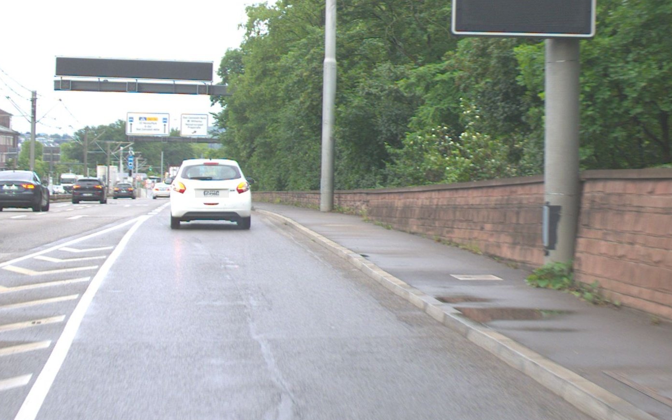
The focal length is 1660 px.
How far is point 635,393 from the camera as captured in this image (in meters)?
9.96

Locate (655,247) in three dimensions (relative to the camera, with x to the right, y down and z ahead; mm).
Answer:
(2854, 337, 14821)

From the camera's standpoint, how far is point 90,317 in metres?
15.3

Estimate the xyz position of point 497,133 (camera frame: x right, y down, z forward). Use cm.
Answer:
(327, -152, 3350)

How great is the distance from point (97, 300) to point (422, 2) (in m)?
37.9

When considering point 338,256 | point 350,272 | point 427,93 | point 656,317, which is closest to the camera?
point 656,317

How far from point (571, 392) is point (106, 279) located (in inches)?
395

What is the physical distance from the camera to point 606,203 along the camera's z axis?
16923mm

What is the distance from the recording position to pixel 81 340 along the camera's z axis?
13718mm

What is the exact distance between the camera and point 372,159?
4782 cm

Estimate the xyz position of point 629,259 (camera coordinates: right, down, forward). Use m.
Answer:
(2.78, 0.47, 15.73)

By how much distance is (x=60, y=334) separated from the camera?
14.1 metres

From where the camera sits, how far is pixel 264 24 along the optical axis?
2679 inches

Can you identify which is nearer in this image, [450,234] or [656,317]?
[656,317]

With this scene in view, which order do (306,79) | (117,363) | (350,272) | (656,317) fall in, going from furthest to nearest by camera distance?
(306,79)
(350,272)
(656,317)
(117,363)

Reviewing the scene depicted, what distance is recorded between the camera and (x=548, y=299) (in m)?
16.6

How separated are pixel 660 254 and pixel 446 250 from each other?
9160 mm

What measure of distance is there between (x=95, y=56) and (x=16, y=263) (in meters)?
58.6

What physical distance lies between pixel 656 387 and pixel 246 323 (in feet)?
17.6

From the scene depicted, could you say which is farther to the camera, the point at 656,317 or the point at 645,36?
the point at 645,36

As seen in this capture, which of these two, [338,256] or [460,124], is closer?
[338,256]

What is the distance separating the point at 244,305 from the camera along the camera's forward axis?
54.5 feet

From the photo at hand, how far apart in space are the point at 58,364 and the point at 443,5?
40.4 meters
